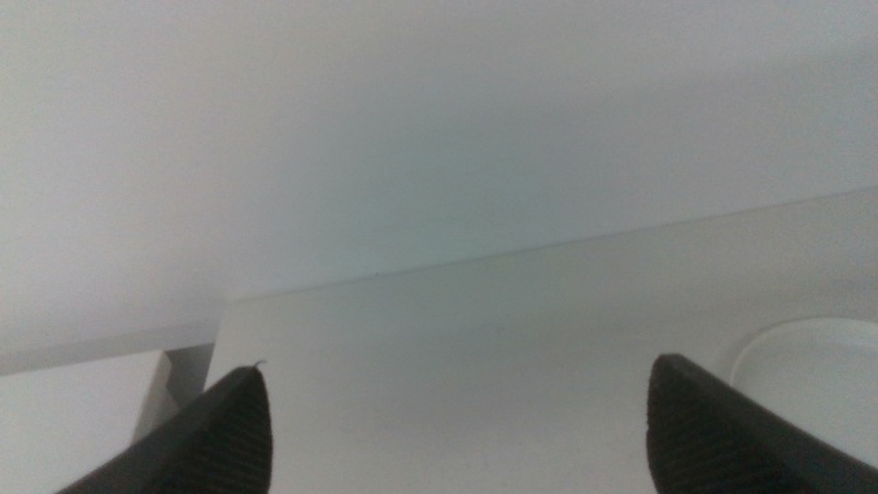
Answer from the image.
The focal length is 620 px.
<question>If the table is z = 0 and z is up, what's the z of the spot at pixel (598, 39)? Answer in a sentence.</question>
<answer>It's 8.9 inches up.</answer>
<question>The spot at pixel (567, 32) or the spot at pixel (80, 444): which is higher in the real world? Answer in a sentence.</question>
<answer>The spot at pixel (567, 32) is higher.</answer>
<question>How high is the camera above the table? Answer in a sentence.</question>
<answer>The camera is at 16.8 inches.</answer>
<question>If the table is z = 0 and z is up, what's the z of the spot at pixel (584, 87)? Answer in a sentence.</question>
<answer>It's 7.1 inches up.</answer>
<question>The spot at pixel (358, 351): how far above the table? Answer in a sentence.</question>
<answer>Its height is 0.0 inches.</answer>
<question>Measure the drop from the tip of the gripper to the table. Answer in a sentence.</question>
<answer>I'd estimate 13.1 inches.</answer>
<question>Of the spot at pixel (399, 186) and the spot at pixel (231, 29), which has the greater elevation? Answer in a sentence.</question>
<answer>It's the spot at pixel (231, 29).</answer>
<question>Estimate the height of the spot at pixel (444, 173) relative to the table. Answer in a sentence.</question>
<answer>It's 4.5 inches up.</answer>
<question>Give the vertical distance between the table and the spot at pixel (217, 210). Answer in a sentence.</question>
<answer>Its height is 4.6 inches.</answer>
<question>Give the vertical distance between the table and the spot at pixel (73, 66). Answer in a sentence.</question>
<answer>It's 11.0 inches up.</answer>
